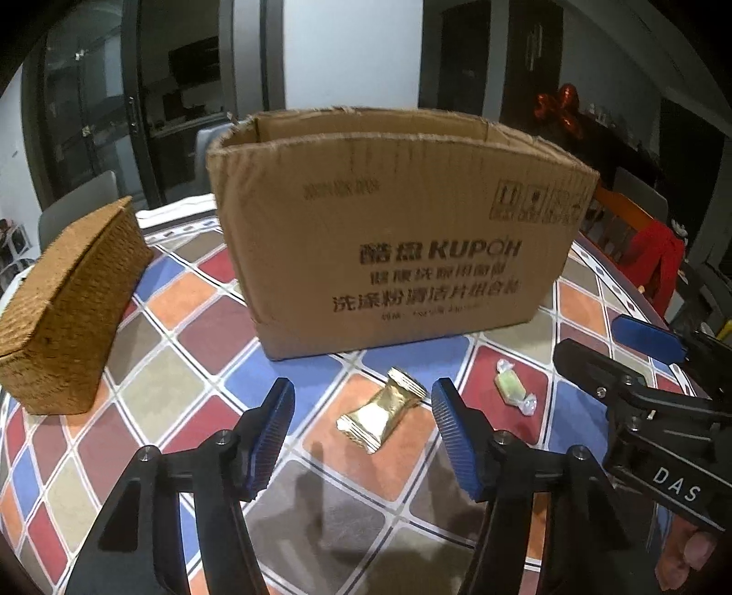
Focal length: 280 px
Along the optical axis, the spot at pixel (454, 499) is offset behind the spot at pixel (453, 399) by 32 millimeters.
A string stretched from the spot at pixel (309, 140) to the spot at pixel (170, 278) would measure 270 millimeters.
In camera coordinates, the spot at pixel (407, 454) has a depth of 155 millimeters.
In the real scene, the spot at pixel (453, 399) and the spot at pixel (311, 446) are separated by 100 millimeters, point to point.
